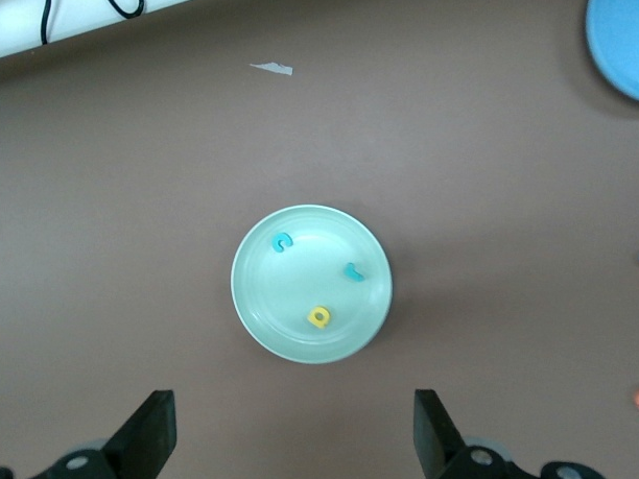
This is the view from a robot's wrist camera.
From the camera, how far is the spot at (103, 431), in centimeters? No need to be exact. approx. 56 centimetres
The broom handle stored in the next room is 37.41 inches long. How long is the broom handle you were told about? The broom handle is 37.41 inches long.
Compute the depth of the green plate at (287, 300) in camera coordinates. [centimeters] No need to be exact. approx. 52 centimetres
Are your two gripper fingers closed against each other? No, they're apart
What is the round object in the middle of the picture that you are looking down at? A mint green plate
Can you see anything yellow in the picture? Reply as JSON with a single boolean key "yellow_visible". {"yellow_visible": true}
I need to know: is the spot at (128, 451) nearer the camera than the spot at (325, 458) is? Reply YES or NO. YES
